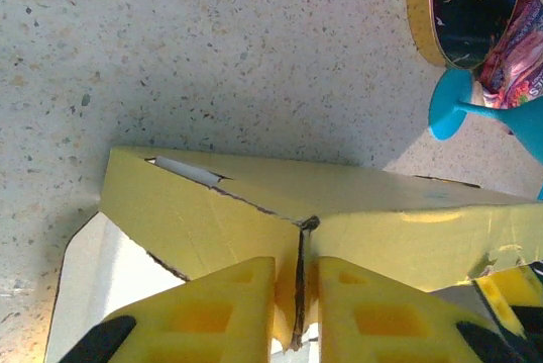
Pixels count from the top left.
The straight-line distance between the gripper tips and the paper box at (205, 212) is 4.9 cm.
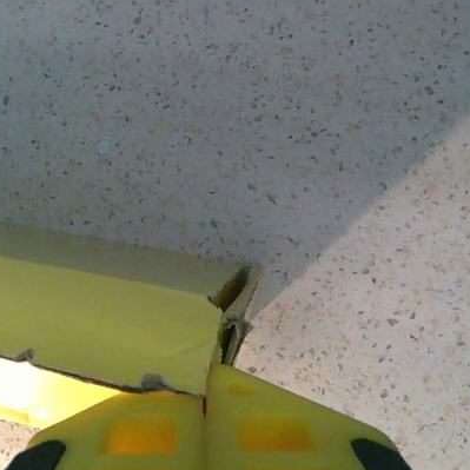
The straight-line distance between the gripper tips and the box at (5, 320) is 4.3 cm.
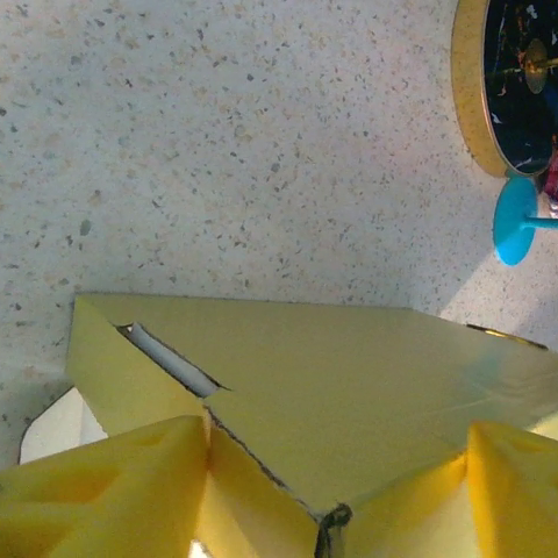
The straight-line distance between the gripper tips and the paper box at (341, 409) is 1.5 cm.
